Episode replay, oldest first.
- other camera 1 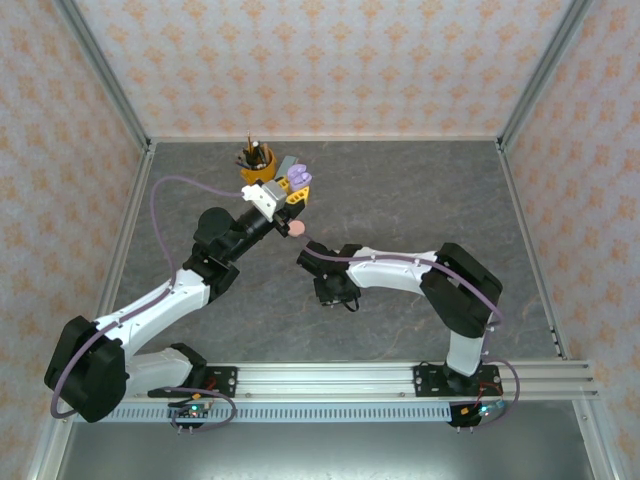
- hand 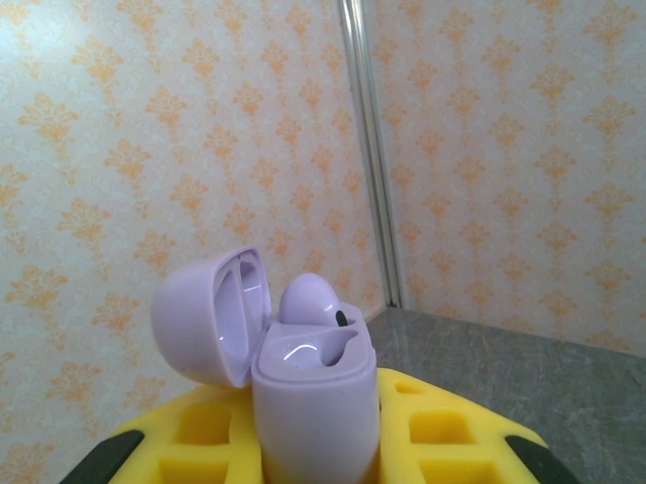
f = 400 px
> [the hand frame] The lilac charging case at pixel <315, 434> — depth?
62 mm
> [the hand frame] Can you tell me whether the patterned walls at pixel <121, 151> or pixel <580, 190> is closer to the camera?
The patterned walls at pixel <121, 151>
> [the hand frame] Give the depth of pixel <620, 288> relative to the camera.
619 mm
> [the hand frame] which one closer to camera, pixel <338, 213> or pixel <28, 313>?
Pixel <28, 313>
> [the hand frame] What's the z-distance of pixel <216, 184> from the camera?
607 mm
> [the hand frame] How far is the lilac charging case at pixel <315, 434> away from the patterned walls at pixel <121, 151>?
534 mm
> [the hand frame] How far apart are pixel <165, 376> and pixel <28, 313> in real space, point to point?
195 mm
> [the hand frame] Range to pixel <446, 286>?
840 mm
